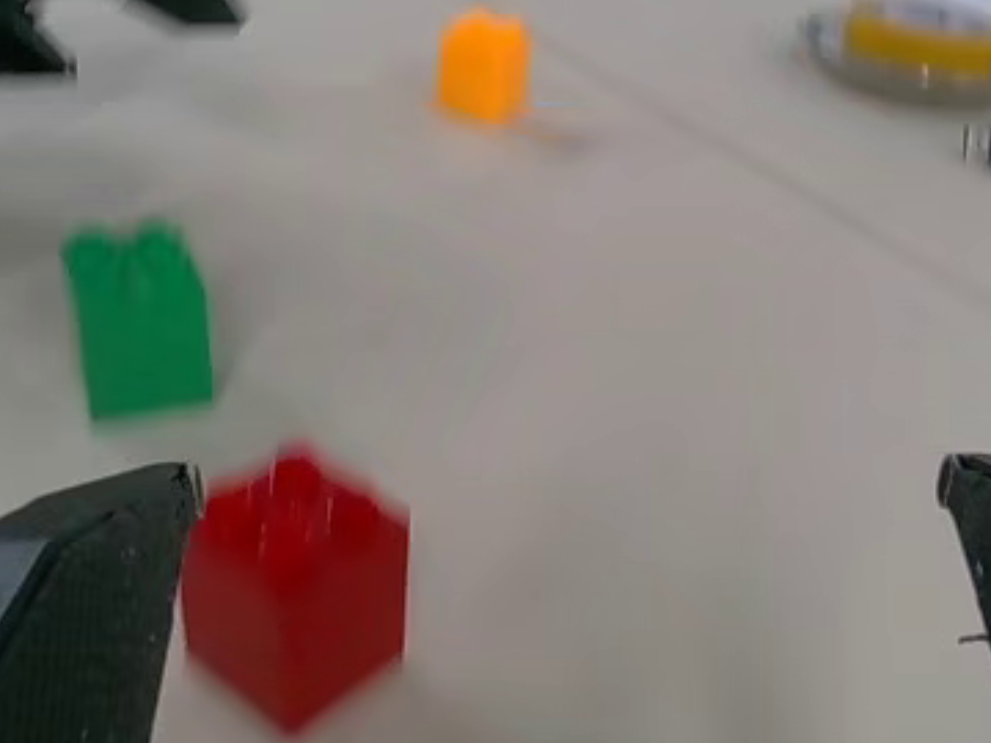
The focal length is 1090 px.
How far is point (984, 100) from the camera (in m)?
0.613
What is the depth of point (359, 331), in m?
0.333
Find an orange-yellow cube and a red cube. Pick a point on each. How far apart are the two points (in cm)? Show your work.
Orange-yellow cube: pixel (483, 59), depth: about 49.1 cm
Red cube: pixel (295, 573), depth: about 18.6 cm
Difference across the image: about 18.6 cm
Depth difference = 49.1 - 18.6 = 30.5 cm
Straight-line distance = sqrt(difference across the image^2 + depth difference^2) = sqrt(18.6^2 + 30.5^2) = 35.7 cm
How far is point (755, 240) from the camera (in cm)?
42.4
